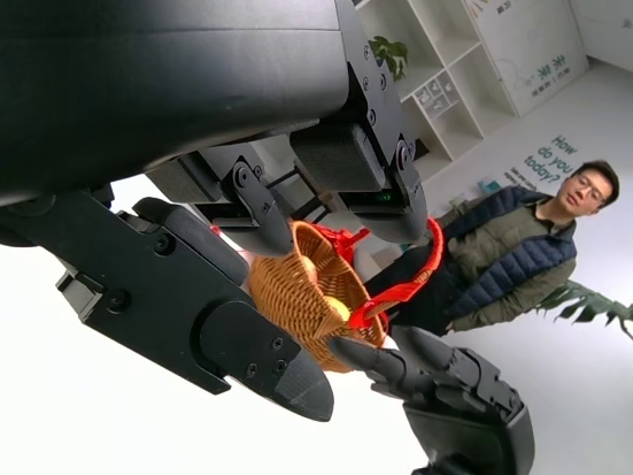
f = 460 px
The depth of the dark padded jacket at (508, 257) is 197 centimeters.
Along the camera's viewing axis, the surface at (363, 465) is 50 centimeters out.
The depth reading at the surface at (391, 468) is 55 centimeters.
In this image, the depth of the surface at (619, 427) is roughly 224 centimeters.
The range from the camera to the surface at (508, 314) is 205 centimeters.
